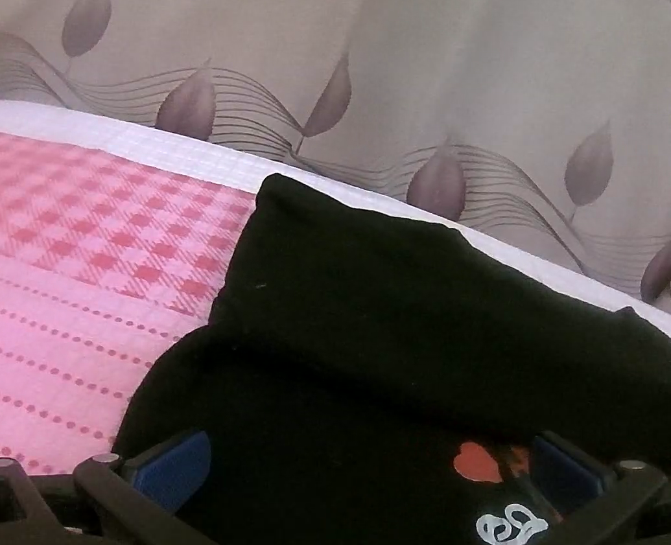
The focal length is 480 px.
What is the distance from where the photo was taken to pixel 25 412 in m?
0.138

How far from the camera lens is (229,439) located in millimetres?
156

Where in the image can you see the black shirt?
(378, 352)

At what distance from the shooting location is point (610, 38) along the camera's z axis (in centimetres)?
35.7

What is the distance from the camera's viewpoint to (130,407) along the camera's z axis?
0.153 meters

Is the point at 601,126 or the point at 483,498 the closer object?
the point at 483,498

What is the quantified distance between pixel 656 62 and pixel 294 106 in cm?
34.8

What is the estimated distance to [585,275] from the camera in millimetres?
478

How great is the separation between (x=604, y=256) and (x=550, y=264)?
0.077m

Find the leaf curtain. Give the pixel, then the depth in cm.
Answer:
(378, 49), 37.7 cm

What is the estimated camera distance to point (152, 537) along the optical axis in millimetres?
66

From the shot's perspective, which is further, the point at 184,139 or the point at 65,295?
the point at 184,139

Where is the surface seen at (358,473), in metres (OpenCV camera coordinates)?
(0.007, 0.069, 0.157)

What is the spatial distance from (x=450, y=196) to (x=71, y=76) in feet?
1.283

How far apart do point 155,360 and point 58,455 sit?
0.185ft

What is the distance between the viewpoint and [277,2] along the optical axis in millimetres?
370

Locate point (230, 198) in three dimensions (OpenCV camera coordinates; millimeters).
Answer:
(-74, -52, 335)

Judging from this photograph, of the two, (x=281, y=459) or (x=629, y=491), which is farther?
(x=281, y=459)

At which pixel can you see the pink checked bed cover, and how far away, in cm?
(20, 248), 21.1 cm

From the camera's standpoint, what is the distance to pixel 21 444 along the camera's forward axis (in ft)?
0.417
